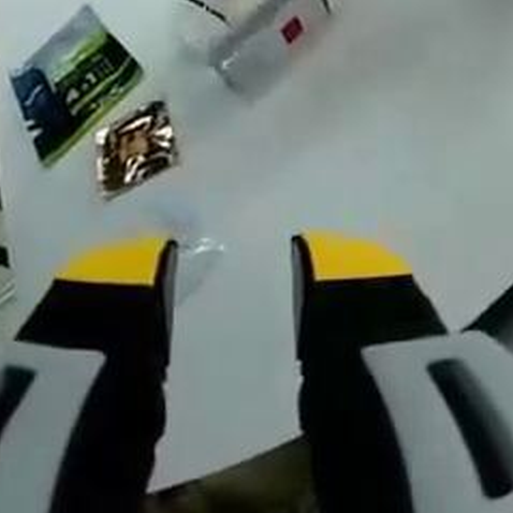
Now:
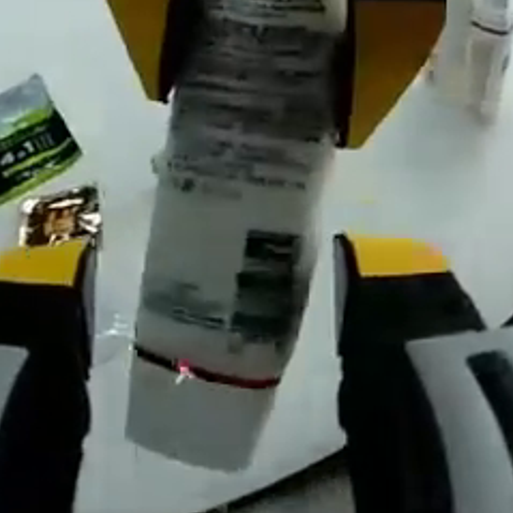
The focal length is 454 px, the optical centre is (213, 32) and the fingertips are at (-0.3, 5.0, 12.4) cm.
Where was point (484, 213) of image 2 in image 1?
out of view
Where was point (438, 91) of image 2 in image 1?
out of view
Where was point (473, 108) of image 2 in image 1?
out of view
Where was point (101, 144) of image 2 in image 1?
[160, 54]
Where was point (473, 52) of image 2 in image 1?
out of view
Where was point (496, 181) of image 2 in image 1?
out of view
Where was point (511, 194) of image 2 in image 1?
out of view
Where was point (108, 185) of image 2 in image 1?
[174, 93]
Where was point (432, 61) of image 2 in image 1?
out of view
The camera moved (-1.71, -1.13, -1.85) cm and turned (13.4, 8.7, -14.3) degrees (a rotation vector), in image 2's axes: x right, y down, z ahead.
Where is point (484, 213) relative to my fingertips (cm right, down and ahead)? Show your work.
In image 1: out of view, so can't triangulate
Depth ≈ 23.1 cm
Right of the camera ≈ 16.9 cm
Down from the camera ≈ 11.3 cm
Offset = (right, down, depth) - fingertips = (16.9, 11.3, 23.1) - (-0.3, 5.0, 12.4) = (17.2, 6.3, 10.7) cm
If I closed now, would that point be between the fingertips? no
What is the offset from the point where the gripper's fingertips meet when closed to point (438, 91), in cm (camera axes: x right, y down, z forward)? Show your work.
In image 1: out of view, so can't triangulate
Depth ≈ 31.6 cm
Right of the camera ≈ 17.3 cm
Down from the camera ≈ 4.5 cm
Offset = (right, down, depth) - fingertips = (17.3, 4.5, 31.6) - (-0.3, 5.0, 12.4) = (17.6, -0.5, 19.2) cm
If I closed now, would that point be between the fingertips? no
